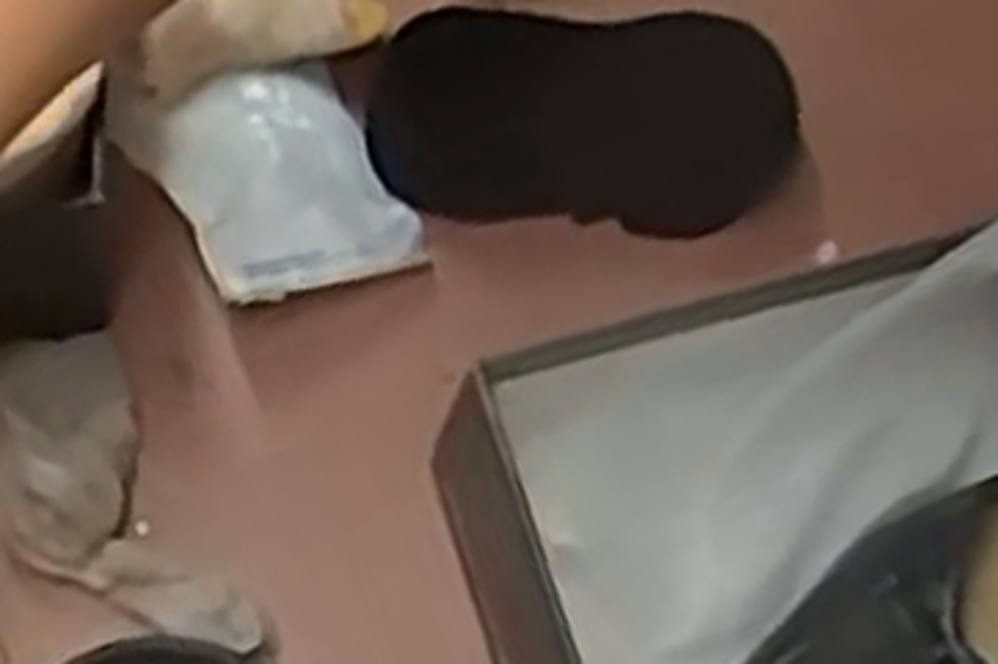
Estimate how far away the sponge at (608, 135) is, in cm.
64.9
